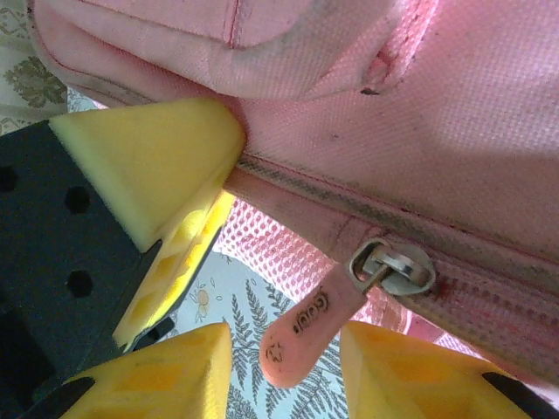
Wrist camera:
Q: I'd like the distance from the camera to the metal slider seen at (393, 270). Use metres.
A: 0.070 metres.
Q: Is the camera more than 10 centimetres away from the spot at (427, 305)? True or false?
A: False.
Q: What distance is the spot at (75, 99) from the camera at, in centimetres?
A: 42.5 centimetres.
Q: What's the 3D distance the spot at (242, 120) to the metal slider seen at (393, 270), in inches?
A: 2.1 inches.
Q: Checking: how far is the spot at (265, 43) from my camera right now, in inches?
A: 2.8 inches.
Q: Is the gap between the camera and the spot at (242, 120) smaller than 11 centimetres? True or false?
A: True.
